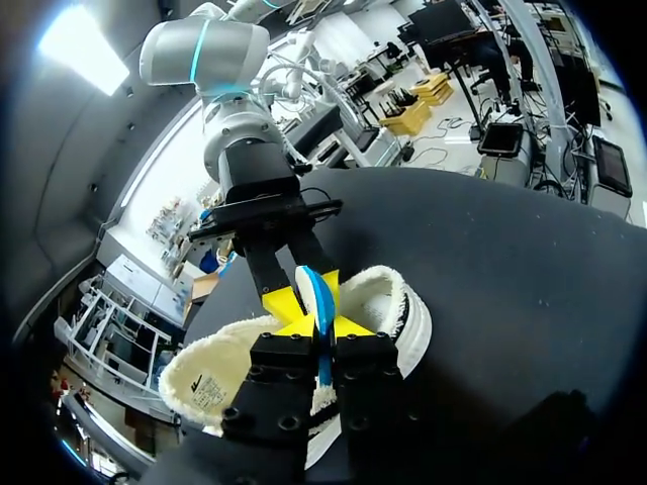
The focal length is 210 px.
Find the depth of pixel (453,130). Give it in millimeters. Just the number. 1446
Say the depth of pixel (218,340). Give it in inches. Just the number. 4.6
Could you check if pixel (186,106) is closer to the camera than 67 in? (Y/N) N
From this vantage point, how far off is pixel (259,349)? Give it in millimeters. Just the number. 73
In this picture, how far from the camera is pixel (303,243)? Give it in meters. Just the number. 0.165
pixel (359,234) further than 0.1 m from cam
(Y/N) Y
